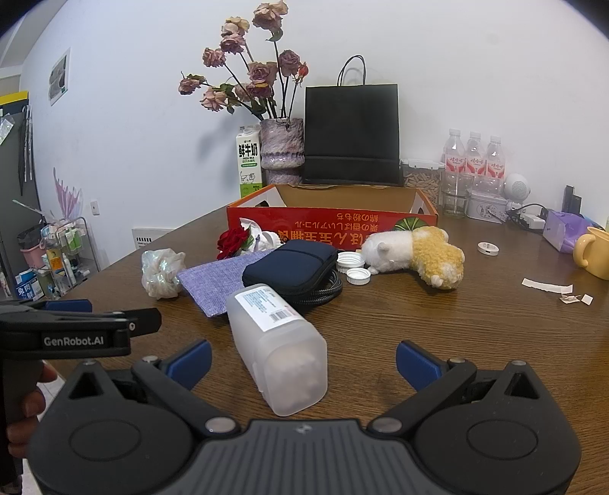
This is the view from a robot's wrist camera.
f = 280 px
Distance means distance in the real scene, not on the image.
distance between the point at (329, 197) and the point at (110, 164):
1277 mm
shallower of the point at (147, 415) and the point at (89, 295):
the point at (147, 415)
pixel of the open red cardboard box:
(331, 221)
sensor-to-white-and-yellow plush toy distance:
337 mm
